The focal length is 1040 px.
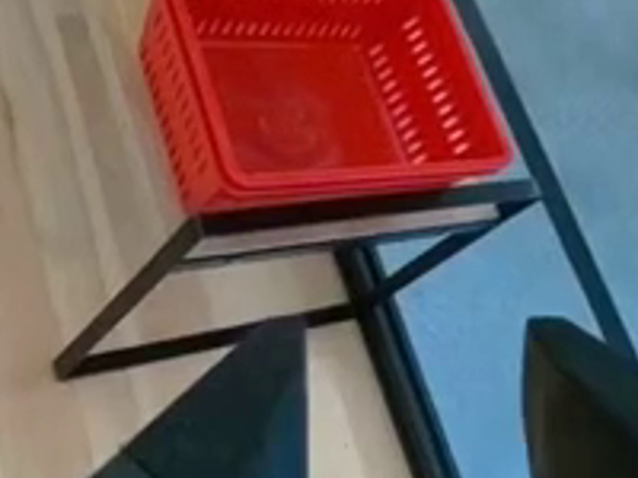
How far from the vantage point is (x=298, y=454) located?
91 mm

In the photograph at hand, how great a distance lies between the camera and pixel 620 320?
2.072 m

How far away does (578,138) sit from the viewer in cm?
225.1

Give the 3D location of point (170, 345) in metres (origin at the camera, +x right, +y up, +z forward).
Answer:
(-0.085, -0.060, 0.586)

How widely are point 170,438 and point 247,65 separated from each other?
424mm

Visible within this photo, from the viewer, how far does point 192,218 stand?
0.416 metres

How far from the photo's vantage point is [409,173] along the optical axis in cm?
44.6

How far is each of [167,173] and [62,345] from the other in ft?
0.501

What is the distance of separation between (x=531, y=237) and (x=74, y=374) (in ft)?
5.192

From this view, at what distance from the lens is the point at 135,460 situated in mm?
72

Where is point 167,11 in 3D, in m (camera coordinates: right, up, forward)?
(-0.064, 0.096, 0.424)

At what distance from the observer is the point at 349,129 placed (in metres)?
0.504

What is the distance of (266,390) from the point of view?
3.31 inches

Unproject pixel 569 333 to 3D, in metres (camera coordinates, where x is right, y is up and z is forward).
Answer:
(0.024, -0.009, 0.099)

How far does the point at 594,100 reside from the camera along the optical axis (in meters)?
2.349
